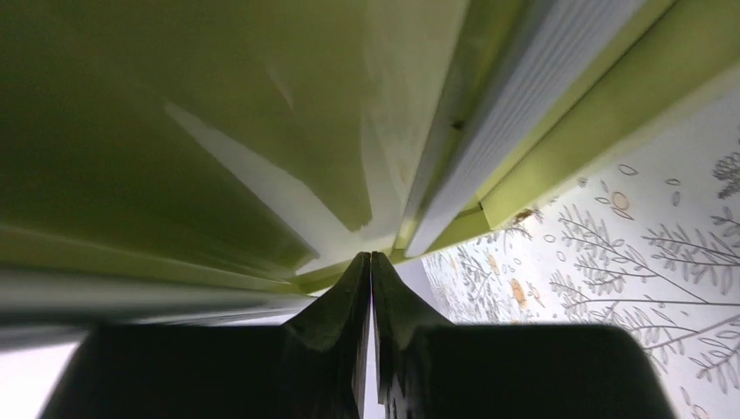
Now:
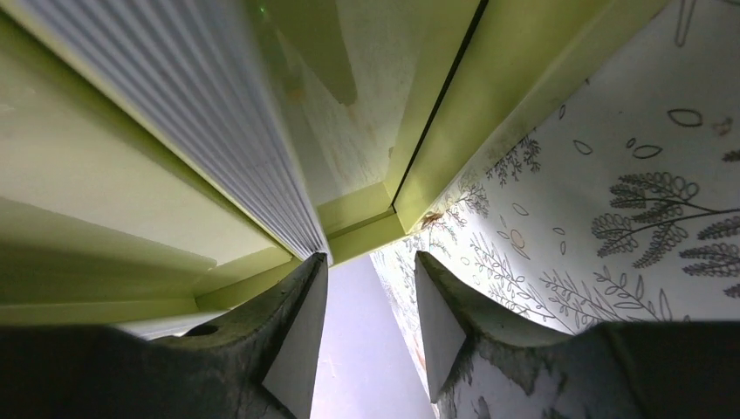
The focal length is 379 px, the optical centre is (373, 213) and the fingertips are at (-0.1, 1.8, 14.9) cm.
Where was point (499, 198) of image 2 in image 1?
[603, 164]
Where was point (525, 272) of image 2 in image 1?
[626, 234]
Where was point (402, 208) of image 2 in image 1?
[493, 204]
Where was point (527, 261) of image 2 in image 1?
[629, 222]
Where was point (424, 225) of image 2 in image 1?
[514, 222]
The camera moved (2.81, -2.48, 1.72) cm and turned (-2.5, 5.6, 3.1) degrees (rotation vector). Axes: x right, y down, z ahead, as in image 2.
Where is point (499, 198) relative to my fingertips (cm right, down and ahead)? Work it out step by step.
In image 1: (603, 164)
Lens distortion: small
Corrected for the turn = (603, 164) rotated by (2.5, -5.6, -3.1) degrees = (553, 139)
Disparity in y = 139 − 198 = -59 px
Pixels from centre = 139 − 213 = -74 px
Depth = (focal length × move down − pixels from centre × move ahead) / disparity = (379 × (-2.48) − (-74) × 1.72) / (-59) = (-939.92 − (-127.28)) / (-59) = -812.64 / (-59) = 13.8 cm
Right of the camera = (x − centre x) × depth / focal length = (499 − 373) × 13.8 / 379 = 4.6 cm
Down from the camera = (y − centre y) × depth / focal length = (198 − 213) × 13.8 / 379 = -0.5 cm
From the fingertips = (right, down, depth) − fingertips = (4.6, -0.5, 13.8) − (-0.1, 1.8, 14.9) = (4.7, -2.3, -1.1) cm
Between the fingers? no
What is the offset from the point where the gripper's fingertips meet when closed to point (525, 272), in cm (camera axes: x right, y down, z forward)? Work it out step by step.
In image 1: (626, 234)
Lens distortion: small
Corrected for the turn = (626, 234) rotated by (2.5, -5.6, -3.1) degrees = (576, 205)
Disparity in y = 205 − 272 = -67 px
Pixels from centre = 205 − 213 = -8 px
Depth = (focal length × move down − pixels from centre × move ahead) / disparity = (379 × (-2.48) − (-8) × 1.72) / (-67) = (-939.92 − (-13.76)) / (-67) = -926.16 / (-67) = 13.8 cm
Right of the camera = (x − centre x) × depth / focal length = (525 − 373) × 13.8 / 379 = 5.5 cm
Down from the camera = (y − centre y) × depth / focal length = (272 − 213) × 13.8 / 379 = 2.1 cm
From the fingertips = (right, down, depth) − fingertips = (5.5, 2.1, 13.8) − (-0.1, 1.8, 14.9) = (5.6, 0.3, -1.1) cm
Between the fingers? no
